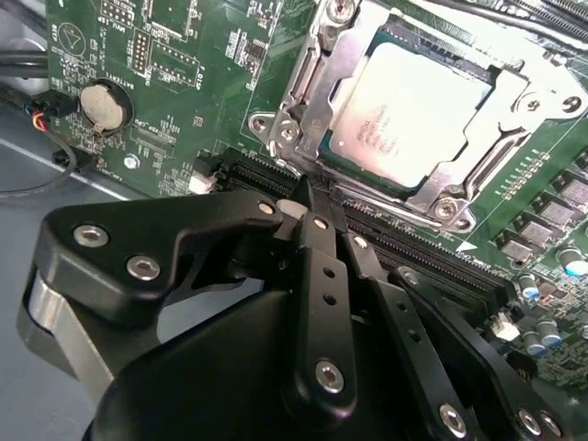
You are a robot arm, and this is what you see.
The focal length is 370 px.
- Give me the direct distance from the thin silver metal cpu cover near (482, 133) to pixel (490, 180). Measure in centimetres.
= 2.0
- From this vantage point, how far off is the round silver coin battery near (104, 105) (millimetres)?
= 154
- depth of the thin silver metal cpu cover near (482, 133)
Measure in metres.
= 0.125
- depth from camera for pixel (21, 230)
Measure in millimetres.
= 148
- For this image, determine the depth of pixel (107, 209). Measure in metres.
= 0.078
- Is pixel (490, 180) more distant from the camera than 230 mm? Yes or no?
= no
